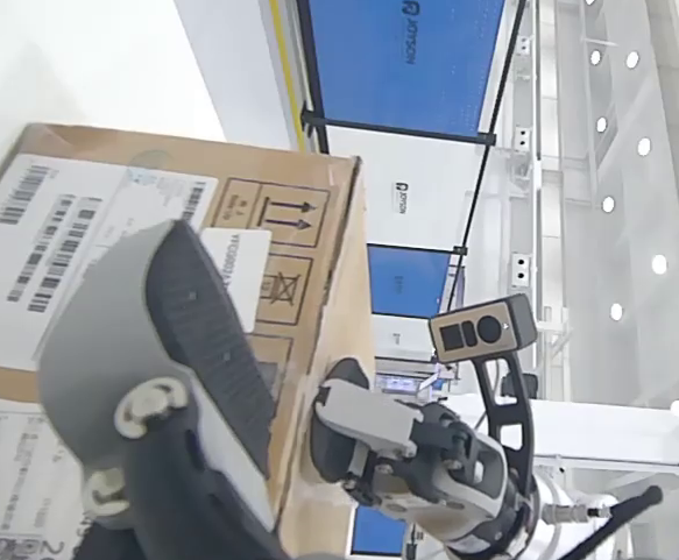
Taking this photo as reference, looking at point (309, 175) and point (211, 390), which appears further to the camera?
point (309, 175)

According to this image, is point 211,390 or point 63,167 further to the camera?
point 63,167

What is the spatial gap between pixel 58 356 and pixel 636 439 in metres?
6.02

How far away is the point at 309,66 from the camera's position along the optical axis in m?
2.92

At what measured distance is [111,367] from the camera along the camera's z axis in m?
0.09

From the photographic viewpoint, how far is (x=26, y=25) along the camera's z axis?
291 millimetres

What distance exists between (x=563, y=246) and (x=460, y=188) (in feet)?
14.04

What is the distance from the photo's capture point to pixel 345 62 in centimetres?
283.4

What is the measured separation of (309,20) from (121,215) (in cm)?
269.2

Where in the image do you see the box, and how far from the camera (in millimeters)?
(13, 368), 244 millimeters

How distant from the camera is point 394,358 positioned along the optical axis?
5855mm

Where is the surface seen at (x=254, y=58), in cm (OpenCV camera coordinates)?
(-36.4, -94.7, 244.8)

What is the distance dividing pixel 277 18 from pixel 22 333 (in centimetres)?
264.2

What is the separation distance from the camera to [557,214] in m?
7.30

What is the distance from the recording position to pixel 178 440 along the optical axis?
0.08 m

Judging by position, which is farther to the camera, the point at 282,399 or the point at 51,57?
the point at 51,57

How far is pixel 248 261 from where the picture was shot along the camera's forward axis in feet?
0.83

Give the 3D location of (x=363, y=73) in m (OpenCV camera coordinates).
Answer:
(0.117, -1.071, 2.871)
